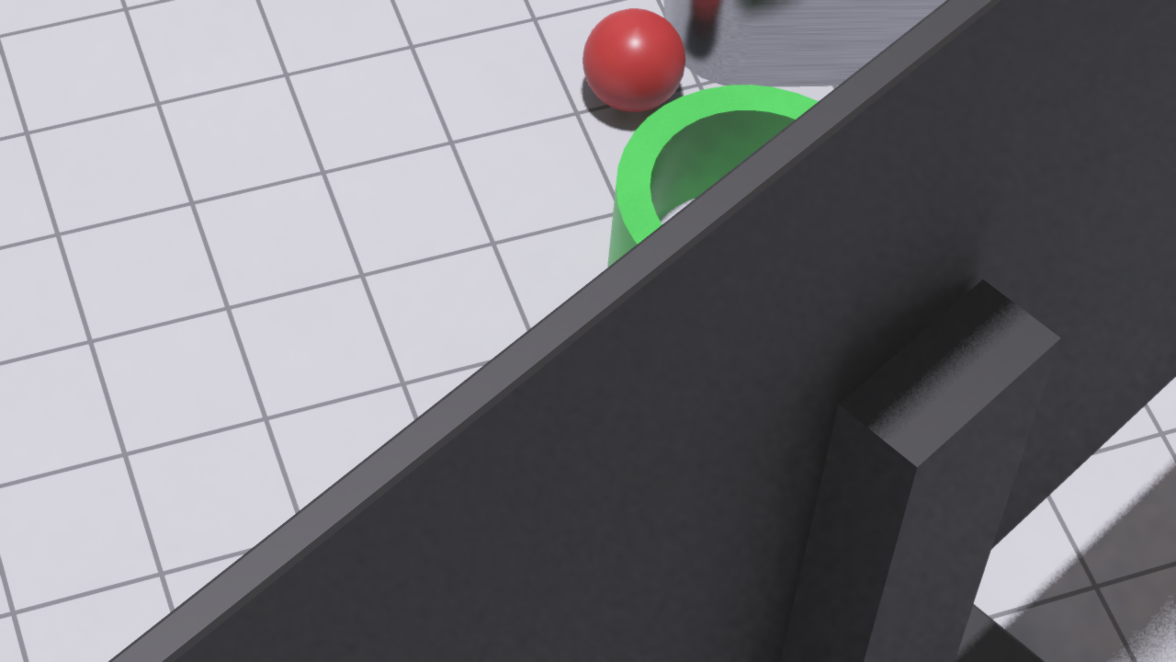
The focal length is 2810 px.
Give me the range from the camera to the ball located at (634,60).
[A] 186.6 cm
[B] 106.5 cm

[B] 106.5 cm

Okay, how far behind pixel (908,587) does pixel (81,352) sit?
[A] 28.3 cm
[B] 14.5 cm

[A] 28.3 cm

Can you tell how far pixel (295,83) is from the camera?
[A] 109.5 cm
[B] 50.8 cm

[A] 109.5 cm

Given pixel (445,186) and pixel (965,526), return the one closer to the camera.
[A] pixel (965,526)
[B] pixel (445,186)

[A] pixel (965,526)

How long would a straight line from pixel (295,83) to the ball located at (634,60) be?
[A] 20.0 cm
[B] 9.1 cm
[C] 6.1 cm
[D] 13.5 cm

[D] 13.5 cm

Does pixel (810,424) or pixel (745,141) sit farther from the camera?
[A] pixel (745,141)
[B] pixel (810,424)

[A] pixel (745,141)

